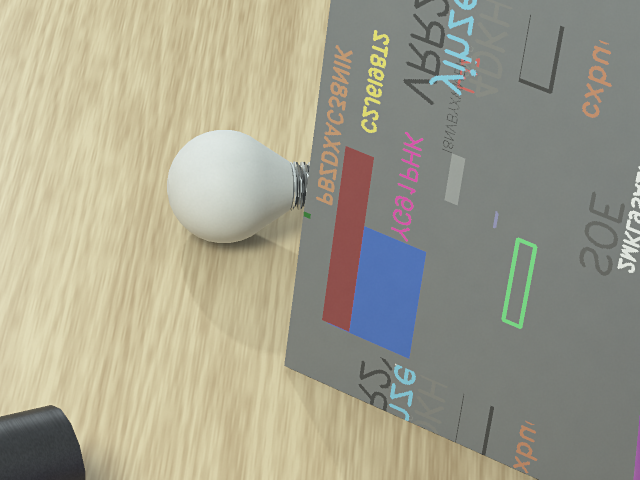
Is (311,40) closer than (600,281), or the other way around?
(600,281)

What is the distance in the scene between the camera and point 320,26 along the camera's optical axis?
846 millimetres

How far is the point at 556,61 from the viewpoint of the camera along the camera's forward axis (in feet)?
1.986

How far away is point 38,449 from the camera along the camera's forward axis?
61.5 centimetres

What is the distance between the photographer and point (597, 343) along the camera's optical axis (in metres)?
0.635

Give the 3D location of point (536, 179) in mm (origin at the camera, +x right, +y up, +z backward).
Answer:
(51, 14, -623)

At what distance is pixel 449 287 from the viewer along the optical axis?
65.1cm

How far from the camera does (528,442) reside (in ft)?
2.166

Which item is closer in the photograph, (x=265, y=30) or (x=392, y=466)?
(x=392, y=466)

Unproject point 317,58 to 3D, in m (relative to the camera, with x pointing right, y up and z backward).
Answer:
(-0.001, 0.057, -0.829)

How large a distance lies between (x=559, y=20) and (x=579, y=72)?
0.043 ft

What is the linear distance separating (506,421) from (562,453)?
1.6 cm

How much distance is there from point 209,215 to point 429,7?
0.126m

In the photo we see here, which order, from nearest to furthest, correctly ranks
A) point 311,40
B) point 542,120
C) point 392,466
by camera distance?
point 542,120 → point 392,466 → point 311,40

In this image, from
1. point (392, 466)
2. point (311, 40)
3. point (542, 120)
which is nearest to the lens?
point (542, 120)

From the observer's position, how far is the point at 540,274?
0.635 m

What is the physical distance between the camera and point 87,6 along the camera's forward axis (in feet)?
2.757

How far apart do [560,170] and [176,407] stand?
0.123 m

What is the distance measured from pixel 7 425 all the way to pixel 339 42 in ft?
0.398

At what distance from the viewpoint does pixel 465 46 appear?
61.7 cm

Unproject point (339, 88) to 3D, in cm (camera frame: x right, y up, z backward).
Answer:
(0.5, 3.7, -64.1)

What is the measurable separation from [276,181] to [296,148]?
59 millimetres

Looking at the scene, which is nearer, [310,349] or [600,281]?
[600,281]
